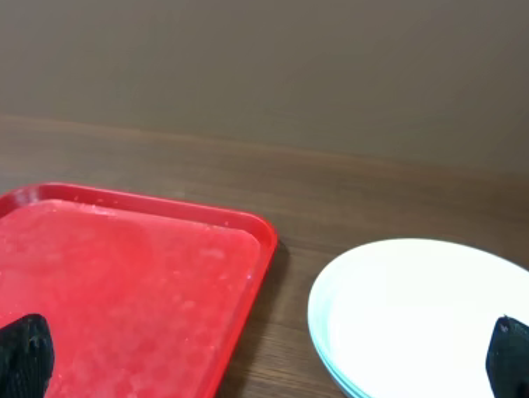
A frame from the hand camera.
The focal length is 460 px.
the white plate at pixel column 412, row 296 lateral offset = right: 0.114m
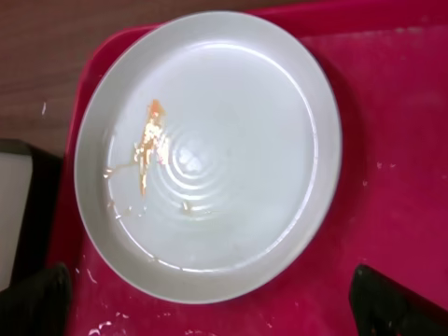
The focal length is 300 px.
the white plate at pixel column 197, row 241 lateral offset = left: 0.009m
